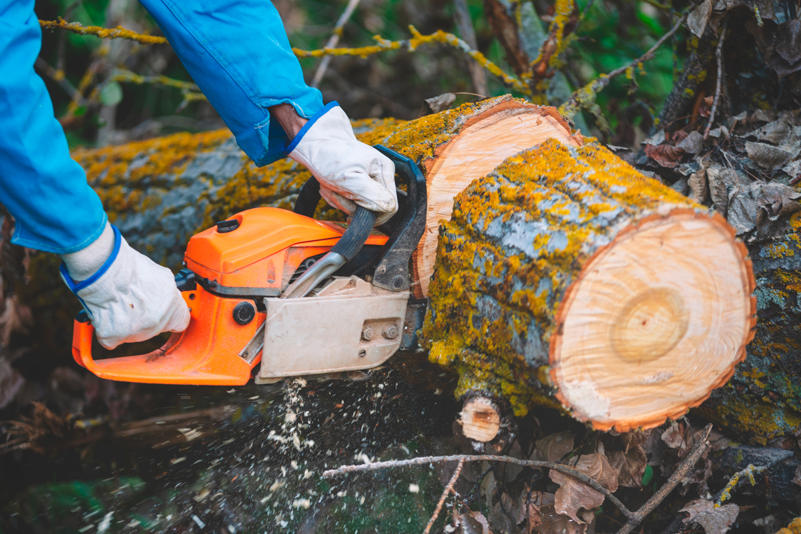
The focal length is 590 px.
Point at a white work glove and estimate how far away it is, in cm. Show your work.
Location: (124, 290)
Edges: (69, 253), (181, 330)
Span in the image = √((181 − 69)² + (330 − 253)²) = 136 px
True span ≈ 15.3 cm
Depth = focal length × true span ÷ span in the image = 590 × 15.3 ÷ 136 = 66.4 cm
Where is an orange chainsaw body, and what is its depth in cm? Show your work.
Location: (219, 297)
Edges: (125, 381), (315, 220)
Span in the image = √((315 − 125)² + (381 − 220)²) = 249 px
True span ≈ 29.5 cm
Depth = focal length × true span ÷ span in the image = 590 × 29.5 ÷ 249 = 69.9 cm
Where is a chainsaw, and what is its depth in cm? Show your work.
Location: (286, 296)
Edges: (91, 370), (420, 236)
Span in the image = √((420 − 91)² + (370 − 236)²) = 355 px
True span ≈ 42.9 cm
Depth = focal length × true span ÷ span in the image = 590 × 42.9 ÷ 355 = 71.3 cm
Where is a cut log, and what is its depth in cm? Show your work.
Location: (504, 264)
Edges: (79, 157), (751, 314)
Span in the image = √((751 − 79)² + (314 − 157)²) = 690 px
True span ≈ 75.0 cm
Depth = focal length × true span ÷ span in the image = 590 × 75.0 ÷ 690 = 64.1 cm
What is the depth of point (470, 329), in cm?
68.8
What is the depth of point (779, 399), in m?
0.728
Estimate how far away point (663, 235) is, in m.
0.566
